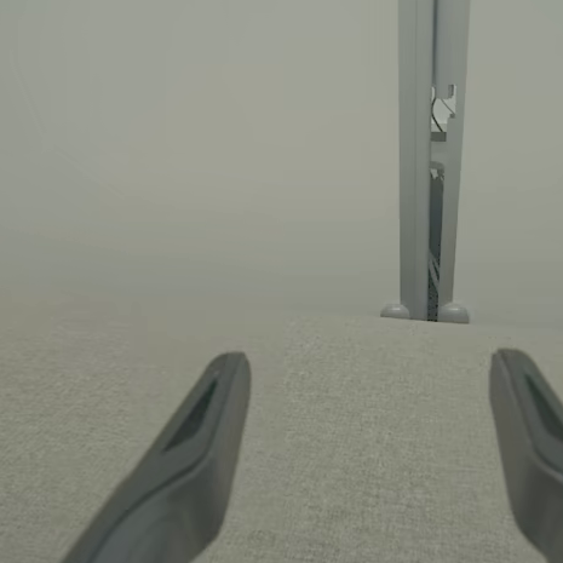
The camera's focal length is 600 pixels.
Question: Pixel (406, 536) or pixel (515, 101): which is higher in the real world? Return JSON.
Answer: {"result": "pixel (515, 101)"}

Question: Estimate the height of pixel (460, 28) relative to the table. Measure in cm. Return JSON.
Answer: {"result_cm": 20.2}

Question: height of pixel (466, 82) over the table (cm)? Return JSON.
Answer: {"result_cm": 14.9}

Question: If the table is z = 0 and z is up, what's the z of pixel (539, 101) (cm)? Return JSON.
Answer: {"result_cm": 13.3}

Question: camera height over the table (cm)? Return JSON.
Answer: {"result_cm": 19.6}

